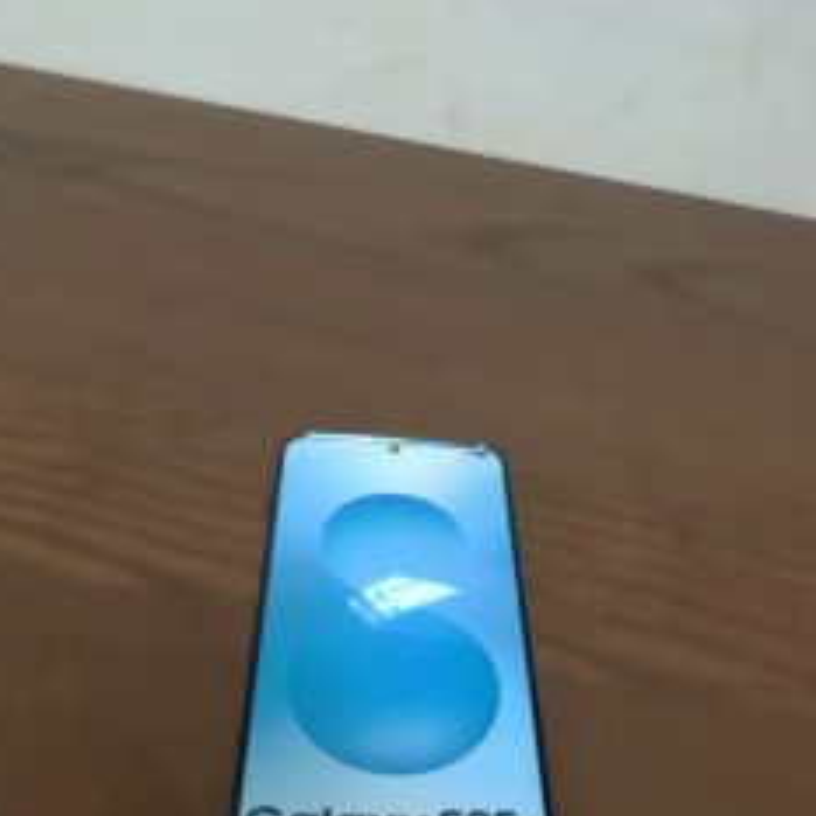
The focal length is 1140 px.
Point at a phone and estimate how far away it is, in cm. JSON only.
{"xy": [393, 800], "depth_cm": 26.8}
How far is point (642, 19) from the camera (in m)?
0.58
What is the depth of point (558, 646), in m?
0.33
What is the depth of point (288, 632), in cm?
30.6
